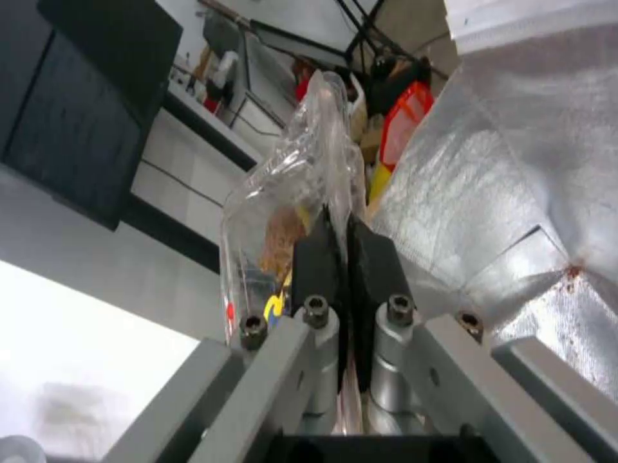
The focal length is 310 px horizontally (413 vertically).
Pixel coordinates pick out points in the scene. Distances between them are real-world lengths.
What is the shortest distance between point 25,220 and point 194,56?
1624 millimetres

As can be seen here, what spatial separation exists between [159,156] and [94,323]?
49.1 cm

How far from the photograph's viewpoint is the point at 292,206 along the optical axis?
16.2 centimetres

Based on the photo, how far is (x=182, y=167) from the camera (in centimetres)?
111.3

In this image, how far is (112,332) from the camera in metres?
0.730

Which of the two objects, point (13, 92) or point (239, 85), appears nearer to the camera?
point (13, 92)

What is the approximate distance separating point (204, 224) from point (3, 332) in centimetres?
52.4

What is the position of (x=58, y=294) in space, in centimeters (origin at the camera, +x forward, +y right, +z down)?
(64.7, -53.0, 10.1)

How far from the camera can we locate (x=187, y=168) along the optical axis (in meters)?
1.128

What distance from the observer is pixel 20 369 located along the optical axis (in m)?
0.728

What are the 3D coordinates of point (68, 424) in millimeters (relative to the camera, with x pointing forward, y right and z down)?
(867, -681, 409)

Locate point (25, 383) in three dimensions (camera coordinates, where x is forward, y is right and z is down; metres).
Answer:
(0.755, -0.698, 0.281)

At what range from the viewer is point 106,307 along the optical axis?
69.1 centimetres

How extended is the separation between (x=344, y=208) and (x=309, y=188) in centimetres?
2.8

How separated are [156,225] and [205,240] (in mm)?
125

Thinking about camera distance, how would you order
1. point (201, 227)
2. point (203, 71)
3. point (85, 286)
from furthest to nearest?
1. point (203, 71)
2. point (201, 227)
3. point (85, 286)

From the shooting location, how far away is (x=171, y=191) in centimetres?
101.4

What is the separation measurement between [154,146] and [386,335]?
44.65 inches

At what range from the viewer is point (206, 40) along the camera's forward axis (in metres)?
1.950

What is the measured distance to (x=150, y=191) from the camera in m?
0.945

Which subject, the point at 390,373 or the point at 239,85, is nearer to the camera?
the point at 390,373

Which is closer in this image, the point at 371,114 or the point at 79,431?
the point at 79,431

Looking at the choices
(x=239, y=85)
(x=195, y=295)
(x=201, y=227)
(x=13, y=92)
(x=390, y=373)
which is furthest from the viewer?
(x=239, y=85)
